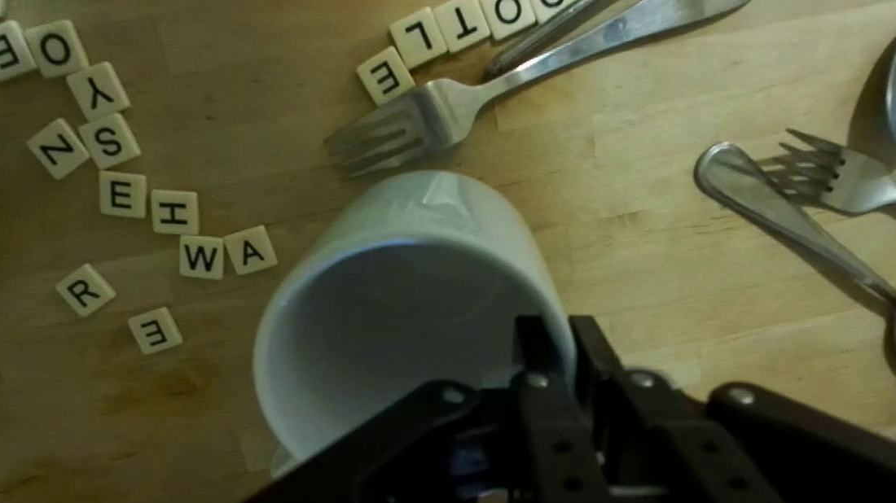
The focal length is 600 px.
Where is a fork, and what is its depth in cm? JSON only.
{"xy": [828, 173], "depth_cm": 27.1}
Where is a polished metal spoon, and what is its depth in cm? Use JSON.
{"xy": [735, 181], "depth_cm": 27.0}
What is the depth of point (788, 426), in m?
0.110
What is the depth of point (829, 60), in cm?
26.0
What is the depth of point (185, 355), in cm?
28.2
